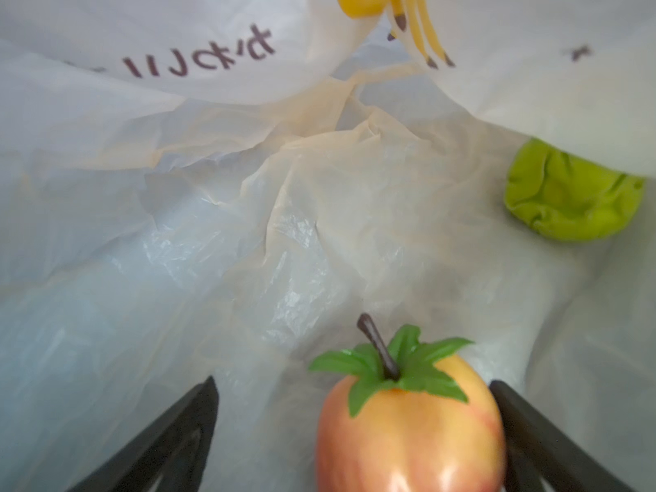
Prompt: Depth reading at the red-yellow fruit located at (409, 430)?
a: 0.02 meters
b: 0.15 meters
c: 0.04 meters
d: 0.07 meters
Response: d: 0.07 meters

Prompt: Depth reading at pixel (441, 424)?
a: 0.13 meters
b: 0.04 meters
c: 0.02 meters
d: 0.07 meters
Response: d: 0.07 meters

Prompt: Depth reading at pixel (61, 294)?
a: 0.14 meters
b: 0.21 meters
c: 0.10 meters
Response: b: 0.21 meters

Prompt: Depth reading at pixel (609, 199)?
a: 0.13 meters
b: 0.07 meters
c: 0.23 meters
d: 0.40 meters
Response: a: 0.13 meters

